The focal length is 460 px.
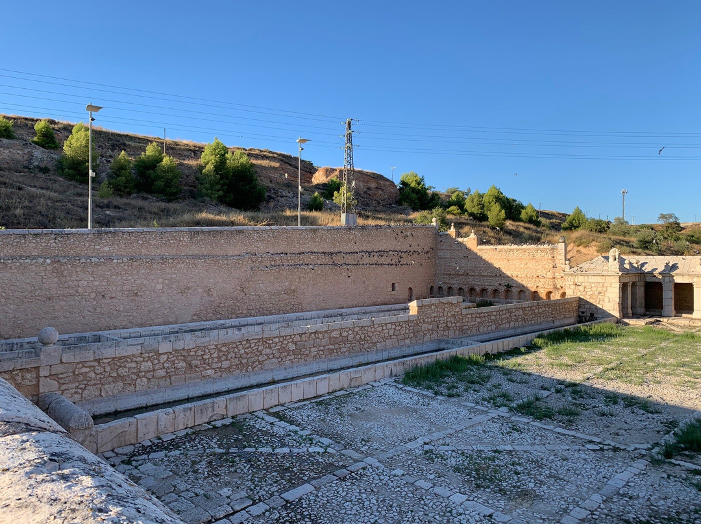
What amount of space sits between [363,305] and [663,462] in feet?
53.5

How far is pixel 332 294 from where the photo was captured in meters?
21.0

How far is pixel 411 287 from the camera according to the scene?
80.4ft

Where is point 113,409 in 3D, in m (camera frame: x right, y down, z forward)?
(-4.31, 2.69, 8.39)

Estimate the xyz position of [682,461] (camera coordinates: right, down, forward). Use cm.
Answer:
(458, 276, 636)

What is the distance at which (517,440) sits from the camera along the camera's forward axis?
7.12 meters

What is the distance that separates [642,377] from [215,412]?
943 centimetres

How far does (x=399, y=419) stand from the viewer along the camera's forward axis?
806 cm

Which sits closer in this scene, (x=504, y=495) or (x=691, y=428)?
(x=504, y=495)

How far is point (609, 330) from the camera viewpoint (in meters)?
16.5

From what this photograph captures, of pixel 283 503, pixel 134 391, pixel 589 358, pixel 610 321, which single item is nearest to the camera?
pixel 283 503

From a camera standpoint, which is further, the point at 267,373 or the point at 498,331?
the point at 498,331

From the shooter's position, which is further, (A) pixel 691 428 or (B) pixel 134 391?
(B) pixel 134 391

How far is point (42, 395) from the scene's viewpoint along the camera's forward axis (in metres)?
7.44

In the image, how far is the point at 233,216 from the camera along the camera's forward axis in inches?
1016

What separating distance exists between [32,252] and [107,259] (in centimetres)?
202

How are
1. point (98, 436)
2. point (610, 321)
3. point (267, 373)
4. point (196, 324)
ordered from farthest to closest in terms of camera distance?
point (610, 321) > point (196, 324) > point (267, 373) > point (98, 436)

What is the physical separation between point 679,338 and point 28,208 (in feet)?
85.9

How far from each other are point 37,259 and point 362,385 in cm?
1070

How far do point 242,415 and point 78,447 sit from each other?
477 centimetres

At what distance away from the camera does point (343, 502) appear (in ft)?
17.2

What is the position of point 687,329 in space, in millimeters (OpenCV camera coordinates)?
(12303, 2475, 16797)

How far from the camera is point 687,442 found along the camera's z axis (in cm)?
683
